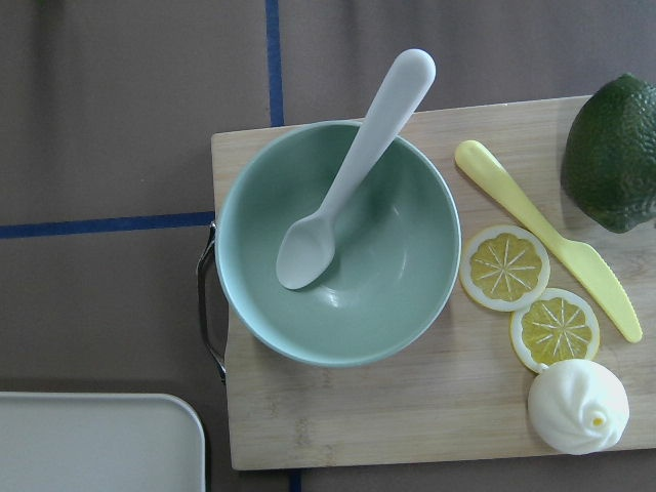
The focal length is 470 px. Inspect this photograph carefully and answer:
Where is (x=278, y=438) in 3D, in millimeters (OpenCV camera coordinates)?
(-35, 134, 327)

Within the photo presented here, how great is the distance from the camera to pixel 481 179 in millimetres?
325

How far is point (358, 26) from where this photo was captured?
35.5cm

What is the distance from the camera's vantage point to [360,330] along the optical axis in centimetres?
28.1

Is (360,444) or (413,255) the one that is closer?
(413,255)

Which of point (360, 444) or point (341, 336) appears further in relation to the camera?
point (360, 444)

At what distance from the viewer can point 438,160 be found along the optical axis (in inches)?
13.08

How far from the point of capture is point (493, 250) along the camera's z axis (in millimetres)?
324

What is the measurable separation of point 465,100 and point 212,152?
0.188 meters

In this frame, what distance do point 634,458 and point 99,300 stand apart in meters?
0.397

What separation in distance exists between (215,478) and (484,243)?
255mm

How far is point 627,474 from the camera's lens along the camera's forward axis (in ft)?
1.051

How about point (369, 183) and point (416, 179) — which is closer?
point (416, 179)

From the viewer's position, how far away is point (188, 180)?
358 mm

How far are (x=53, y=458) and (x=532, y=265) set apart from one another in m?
0.374

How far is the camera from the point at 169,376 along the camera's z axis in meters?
0.350

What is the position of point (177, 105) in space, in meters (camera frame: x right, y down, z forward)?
(-0.116, -0.107, 0.362)

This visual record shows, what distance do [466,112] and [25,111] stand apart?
1.111ft

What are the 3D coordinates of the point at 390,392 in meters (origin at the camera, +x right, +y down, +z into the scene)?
(0.041, 0.101, 0.324)

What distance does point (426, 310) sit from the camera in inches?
10.11

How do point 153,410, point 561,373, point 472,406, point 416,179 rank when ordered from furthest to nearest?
point 153,410 > point 472,406 > point 561,373 > point 416,179

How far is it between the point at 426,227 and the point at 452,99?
123 millimetres

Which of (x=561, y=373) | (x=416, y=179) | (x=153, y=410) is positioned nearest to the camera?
(x=416, y=179)
